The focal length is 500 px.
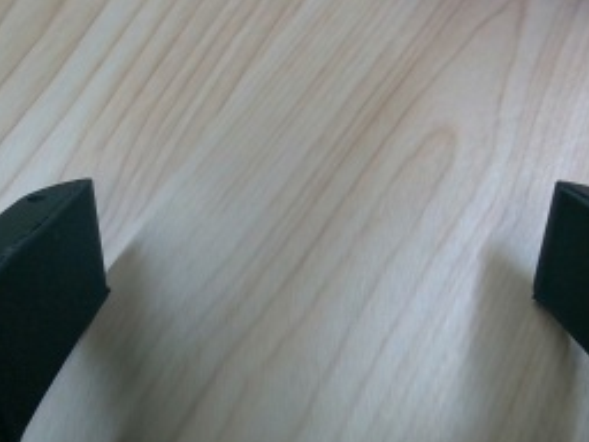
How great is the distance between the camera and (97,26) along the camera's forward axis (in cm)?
12.6

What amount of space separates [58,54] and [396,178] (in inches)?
3.51

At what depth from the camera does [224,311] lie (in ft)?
0.33

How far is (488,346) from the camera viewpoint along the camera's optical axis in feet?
0.32

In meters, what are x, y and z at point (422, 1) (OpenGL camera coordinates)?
(0.034, 0.059, -0.133)

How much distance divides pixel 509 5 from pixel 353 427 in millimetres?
114

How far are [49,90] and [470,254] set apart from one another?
0.10 metres

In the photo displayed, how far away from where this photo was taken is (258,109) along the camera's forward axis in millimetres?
118

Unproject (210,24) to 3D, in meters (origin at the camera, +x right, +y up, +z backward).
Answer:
(-0.022, 0.051, -0.127)

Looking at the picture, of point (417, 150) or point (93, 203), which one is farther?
point (417, 150)

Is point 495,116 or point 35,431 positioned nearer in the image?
point 35,431

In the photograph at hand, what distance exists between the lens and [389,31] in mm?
128

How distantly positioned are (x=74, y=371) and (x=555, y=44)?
13.6 cm

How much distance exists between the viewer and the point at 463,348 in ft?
0.32

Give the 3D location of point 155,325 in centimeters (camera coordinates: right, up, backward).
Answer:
(-2.7, -2.0, -9.8)

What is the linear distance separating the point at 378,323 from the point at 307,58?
0.219 feet

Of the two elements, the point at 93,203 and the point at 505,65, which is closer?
the point at 93,203

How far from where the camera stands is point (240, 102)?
0.388 ft

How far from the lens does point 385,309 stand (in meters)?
0.10

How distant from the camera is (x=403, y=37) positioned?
0.13 m

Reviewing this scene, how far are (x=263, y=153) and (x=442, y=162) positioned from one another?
0.04 meters
